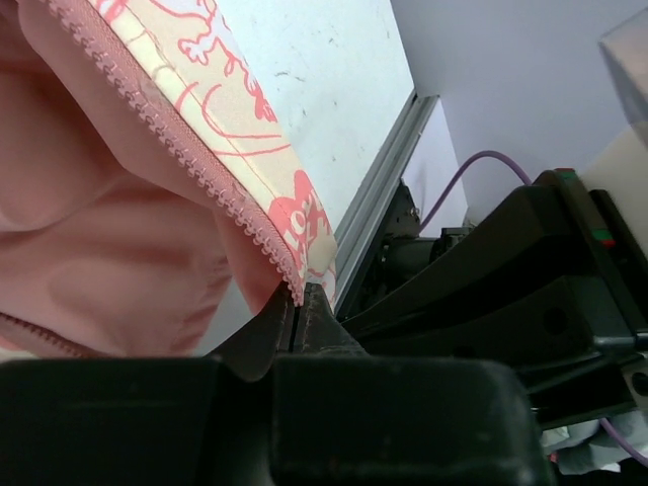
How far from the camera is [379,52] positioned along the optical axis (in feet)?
1.441

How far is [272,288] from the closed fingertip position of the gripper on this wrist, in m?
0.015

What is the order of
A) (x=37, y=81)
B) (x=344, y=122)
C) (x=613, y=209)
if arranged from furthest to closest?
(x=344, y=122) > (x=37, y=81) > (x=613, y=209)

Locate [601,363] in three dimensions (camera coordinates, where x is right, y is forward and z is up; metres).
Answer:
(0.083, 0.115, -0.034)

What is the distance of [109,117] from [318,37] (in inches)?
10.09

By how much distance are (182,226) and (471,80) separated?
0.494 metres

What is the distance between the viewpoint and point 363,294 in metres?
0.415

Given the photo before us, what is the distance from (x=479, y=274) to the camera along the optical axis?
0.443 feet

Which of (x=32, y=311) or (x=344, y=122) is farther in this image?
(x=344, y=122)

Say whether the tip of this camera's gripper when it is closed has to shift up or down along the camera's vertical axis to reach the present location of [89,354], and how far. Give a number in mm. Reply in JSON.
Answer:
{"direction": "down", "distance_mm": 33}

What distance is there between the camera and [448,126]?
61.5 centimetres

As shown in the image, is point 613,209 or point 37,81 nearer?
point 613,209

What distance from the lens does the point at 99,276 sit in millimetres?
179

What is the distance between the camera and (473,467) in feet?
0.095

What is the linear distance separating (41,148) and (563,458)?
0.994m

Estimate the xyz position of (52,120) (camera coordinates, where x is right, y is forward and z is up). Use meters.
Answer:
(-0.107, 0.159, 0.051)

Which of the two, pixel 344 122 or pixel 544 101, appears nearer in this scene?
pixel 344 122

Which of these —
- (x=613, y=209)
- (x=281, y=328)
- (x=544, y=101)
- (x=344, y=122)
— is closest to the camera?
(x=281, y=328)

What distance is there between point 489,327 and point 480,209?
2.079 ft

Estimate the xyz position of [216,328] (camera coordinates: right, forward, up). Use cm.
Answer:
(-6.6, 26.3, -5.4)

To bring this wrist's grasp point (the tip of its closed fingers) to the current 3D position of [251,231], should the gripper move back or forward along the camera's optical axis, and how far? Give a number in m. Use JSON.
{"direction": "back", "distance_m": 0.040}

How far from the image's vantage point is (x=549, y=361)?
11.0 cm

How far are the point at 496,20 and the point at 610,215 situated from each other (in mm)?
458

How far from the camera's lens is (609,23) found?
43.6 cm

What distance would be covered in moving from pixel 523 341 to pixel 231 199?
9.4 centimetres

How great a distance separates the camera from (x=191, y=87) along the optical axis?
0.336 feet

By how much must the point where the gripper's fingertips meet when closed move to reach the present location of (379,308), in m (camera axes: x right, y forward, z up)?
(0.031, 0.014, -0.008)
